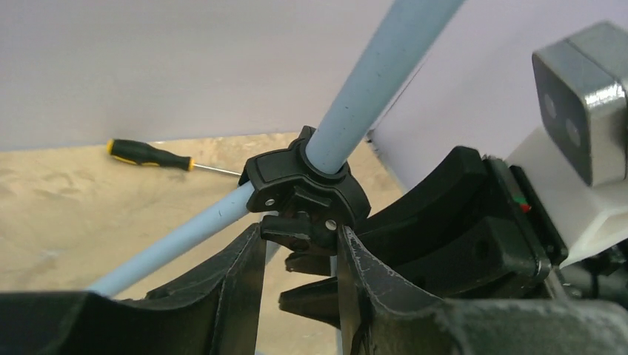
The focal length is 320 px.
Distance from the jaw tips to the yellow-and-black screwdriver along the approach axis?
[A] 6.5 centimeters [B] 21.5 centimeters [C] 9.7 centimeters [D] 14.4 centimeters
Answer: [B] 21.5 centimeters
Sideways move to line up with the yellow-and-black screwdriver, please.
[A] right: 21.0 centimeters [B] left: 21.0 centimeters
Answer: [B] left: 21.0 centimeters
